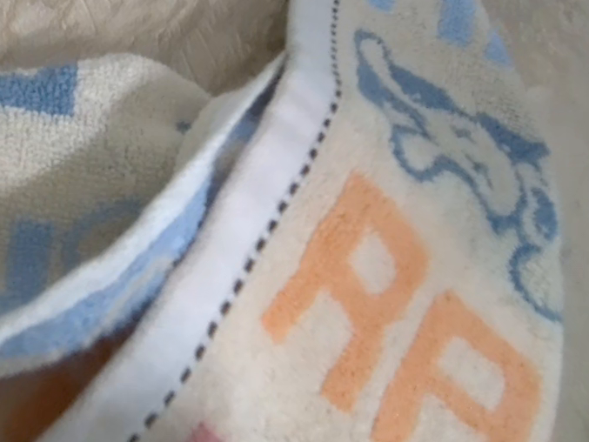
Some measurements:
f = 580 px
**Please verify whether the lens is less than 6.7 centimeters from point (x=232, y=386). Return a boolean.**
false

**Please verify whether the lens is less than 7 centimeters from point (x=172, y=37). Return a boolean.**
false

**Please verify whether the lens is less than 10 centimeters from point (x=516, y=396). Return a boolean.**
false

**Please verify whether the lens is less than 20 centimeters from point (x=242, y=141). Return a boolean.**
true

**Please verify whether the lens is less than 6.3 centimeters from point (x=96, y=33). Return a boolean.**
false

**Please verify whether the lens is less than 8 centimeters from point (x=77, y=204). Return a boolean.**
false

